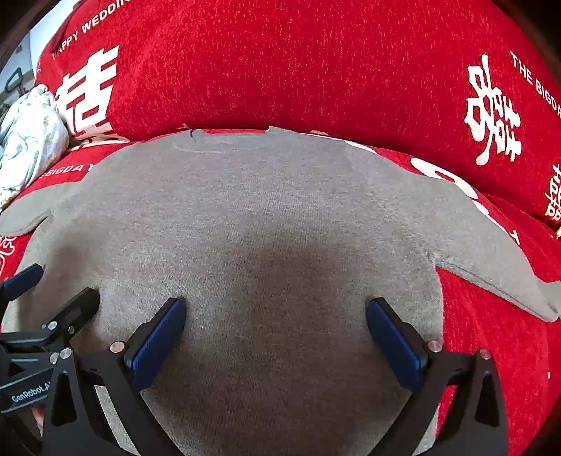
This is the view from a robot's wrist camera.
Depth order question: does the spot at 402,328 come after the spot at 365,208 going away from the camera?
No.
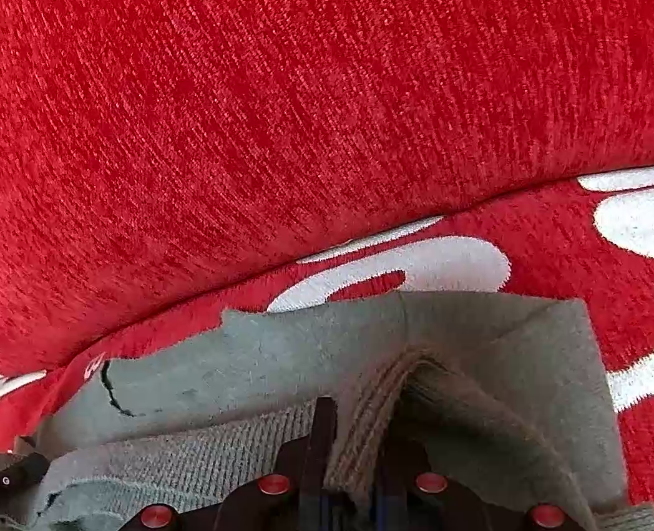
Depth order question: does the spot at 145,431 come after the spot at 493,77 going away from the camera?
Yes.
